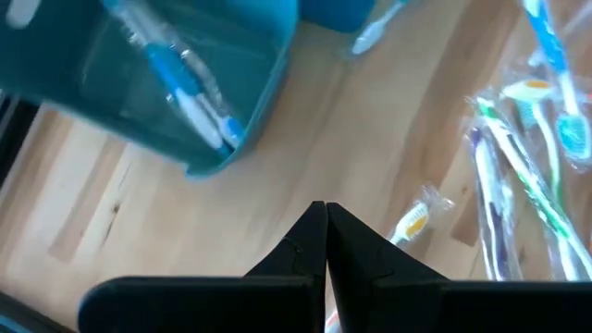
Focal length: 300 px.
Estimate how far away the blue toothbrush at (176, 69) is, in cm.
25.7
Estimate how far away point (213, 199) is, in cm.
26.3
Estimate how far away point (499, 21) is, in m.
0.248
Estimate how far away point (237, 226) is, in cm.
26.1
